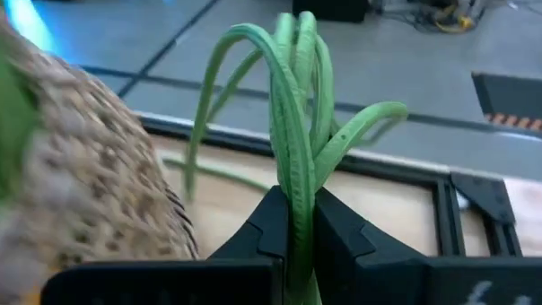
Tell me the distance from the viewpoint to the point at x=392, y=213.
=> It's 35.9 cm away.
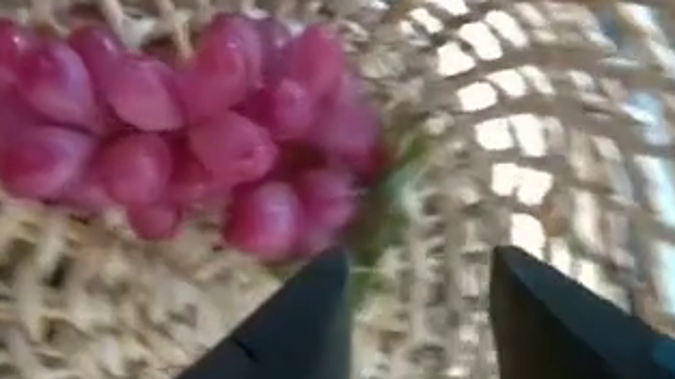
Tell me the distance from the viewpoint to the point at x=363, y=153.
=> It's 22.1 cm away.
